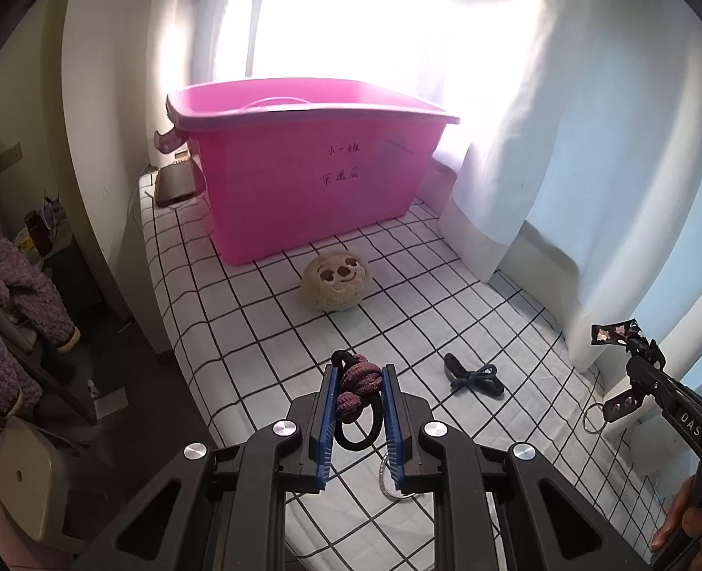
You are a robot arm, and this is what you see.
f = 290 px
<question>What is the depth value of the spot at pixel (245, 288)? Answer in a sentence.</question>
<answer>Relative to the camera, the spot at pixel (245, 288) sits at a depth of 31.3 cm.</answer>
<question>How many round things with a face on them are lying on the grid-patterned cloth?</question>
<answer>Just one</answer>
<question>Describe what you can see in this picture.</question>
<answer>Your gripper is holding a dark hair tie with a reddish-purple knot above a white cloth with a black grid, where a big tub, a soft beige object with a face and another dark hair tie sit near pale curtains, with a second gripper at the right edge.</answer>
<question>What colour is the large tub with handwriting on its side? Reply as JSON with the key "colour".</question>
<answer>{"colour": "pink"}</answer>
<question>Which is closer: the spot at pixel (213, 76), the spot seen at (245, 324)? Answer in a sentence.</question>
<answer>When the spot at pixel (213, 76) and the spot seen at (245, 324) are compared by distance to the camera, the closer is the spot seen at (245, 324).</answer>
<question>Camera distance of the spot at pixel (552, 188)? Answer in a sentence.</question>
<answer>The z-distance from the camera to the spot at pixel (552, 188) is 32.1 cm.</answer>
<question>camera to the spot at pixel (336, 132) distance pls
Answer in a sentence.</question>
<answer>Measured from the camera, the spot at pixel (336, 132) is 26.0 cm away.</answer>
